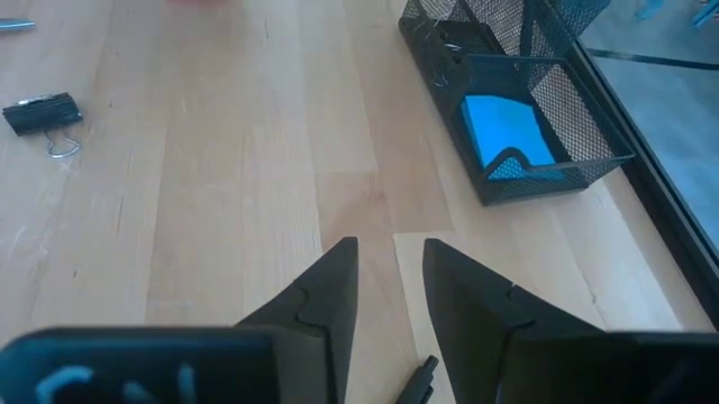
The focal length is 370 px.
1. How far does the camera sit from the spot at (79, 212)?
7.8 inches.
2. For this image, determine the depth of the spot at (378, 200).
9.9 inches.
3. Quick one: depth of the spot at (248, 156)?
9.6 inches.
